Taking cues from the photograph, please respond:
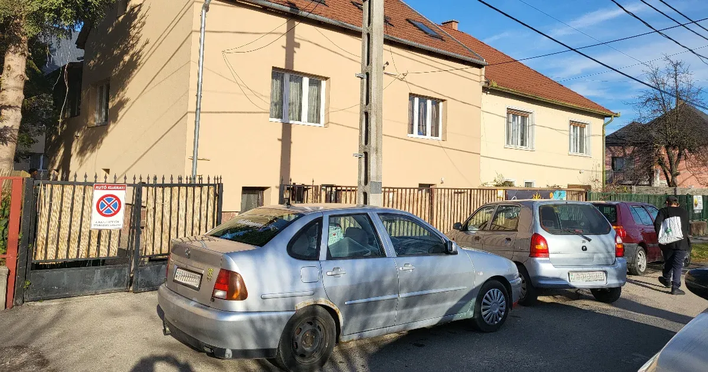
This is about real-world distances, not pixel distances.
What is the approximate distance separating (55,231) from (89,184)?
77 cm

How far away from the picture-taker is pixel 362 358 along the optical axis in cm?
519

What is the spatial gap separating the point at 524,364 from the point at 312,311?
7.24ft

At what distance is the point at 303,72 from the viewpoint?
12.2 m

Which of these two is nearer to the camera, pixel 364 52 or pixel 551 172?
pixel 364 52

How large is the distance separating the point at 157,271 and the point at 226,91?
4.60 metres

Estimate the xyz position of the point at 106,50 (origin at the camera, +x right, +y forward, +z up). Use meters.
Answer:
(-6.83, 14.19, 3.74)

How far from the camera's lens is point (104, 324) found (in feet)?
20.0

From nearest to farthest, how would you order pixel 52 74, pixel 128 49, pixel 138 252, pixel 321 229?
1. pixel 321 229
2. pixel 138 252
3. pixel 128 49
4. pixel 52 74

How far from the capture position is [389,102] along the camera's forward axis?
14.0 m

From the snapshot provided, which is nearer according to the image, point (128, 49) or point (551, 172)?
point (128, 49)

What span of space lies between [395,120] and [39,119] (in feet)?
40.5

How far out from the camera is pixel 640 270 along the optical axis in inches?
425

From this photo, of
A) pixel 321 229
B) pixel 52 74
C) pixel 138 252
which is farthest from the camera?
pixel 52 74

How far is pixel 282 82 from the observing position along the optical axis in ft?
39.6

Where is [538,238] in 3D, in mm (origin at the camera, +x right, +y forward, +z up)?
(2658, 7387, -750)

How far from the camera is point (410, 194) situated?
41.0 ft

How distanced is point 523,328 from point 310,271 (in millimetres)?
3279

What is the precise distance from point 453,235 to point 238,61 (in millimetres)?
5924

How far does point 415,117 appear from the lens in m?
15.0

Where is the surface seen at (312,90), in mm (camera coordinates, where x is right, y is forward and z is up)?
(-1004, 12594, 2334)

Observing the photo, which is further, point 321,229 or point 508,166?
point 508,166

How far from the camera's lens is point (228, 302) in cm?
427
